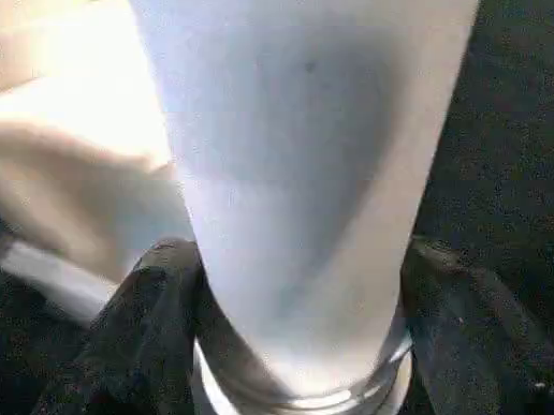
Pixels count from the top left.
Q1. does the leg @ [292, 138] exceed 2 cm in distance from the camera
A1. Yep.

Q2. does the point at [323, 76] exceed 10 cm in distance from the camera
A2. Nope.

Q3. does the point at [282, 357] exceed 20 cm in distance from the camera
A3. Nope.

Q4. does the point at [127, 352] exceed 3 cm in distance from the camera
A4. Yep.

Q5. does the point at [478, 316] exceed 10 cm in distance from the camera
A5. Nope.

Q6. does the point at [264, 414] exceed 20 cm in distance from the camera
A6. Nope.

